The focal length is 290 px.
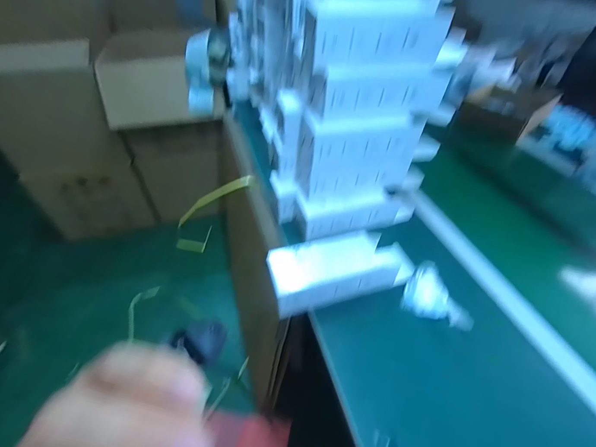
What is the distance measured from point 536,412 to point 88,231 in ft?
5.646

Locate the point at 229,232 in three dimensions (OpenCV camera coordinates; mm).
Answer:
(-330, 43, 1403)

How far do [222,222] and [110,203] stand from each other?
21.55 inches

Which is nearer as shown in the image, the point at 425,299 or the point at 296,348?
the point at 425,299

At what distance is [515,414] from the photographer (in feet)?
1.414

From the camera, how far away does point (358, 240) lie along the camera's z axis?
0.477m

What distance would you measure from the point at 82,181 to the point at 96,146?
19.0cm

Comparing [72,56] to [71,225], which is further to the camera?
[71,225]

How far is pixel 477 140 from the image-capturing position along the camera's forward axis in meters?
0.780

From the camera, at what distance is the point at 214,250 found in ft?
4.558

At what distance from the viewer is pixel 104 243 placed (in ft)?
4.854

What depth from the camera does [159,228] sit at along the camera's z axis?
63.50 inches

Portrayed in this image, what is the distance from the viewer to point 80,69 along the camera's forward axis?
103.5cm

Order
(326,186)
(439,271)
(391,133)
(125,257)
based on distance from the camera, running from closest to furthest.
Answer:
(391,133) → (326,186) → (439,271) → (125,257)

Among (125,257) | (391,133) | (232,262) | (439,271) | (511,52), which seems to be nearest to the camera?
(391,133)

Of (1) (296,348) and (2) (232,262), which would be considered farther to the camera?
(2) (232,262)

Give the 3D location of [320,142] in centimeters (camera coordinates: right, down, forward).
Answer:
(3.5, -12.6, 45.4)

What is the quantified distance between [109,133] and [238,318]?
97.0 cm

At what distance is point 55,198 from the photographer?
50.88 inches

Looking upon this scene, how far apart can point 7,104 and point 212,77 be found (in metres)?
0.713

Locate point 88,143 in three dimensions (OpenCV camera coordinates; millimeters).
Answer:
(-879, -334, 1222)

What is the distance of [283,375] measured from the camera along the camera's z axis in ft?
3.251

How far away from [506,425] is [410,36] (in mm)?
578
